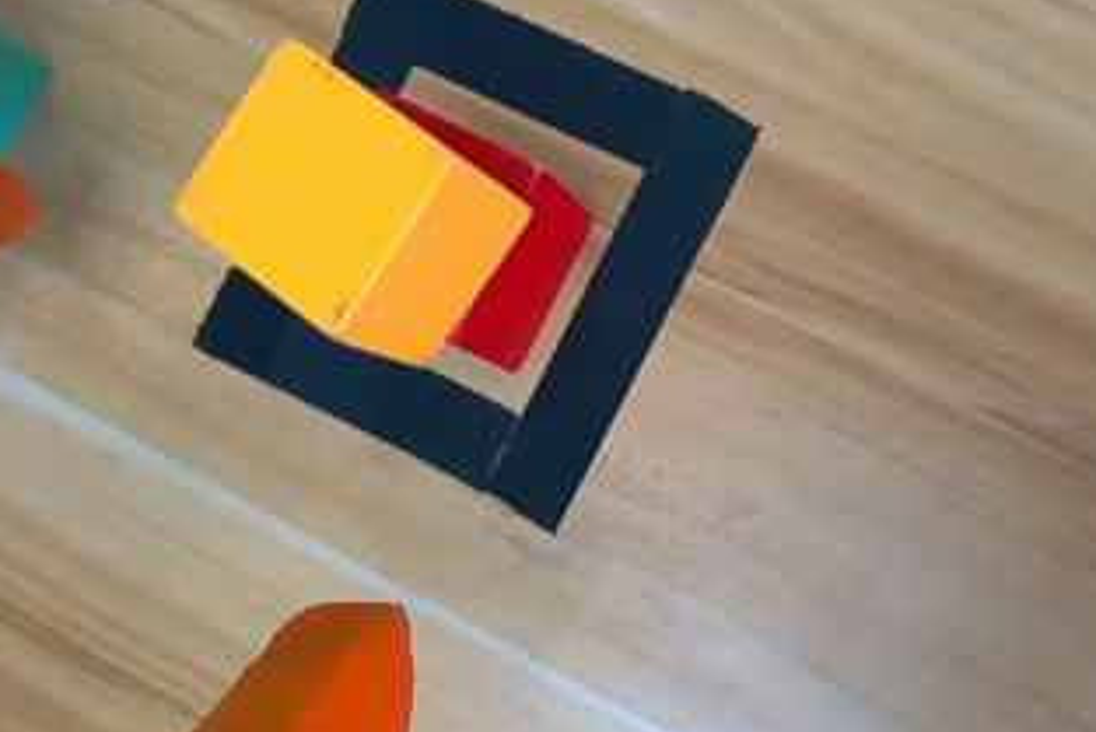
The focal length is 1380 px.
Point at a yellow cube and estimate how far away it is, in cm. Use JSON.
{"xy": [320, 190], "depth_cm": 23.7}
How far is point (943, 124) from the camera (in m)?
0.30
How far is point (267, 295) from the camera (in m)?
0.33
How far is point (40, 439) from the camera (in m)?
0.33
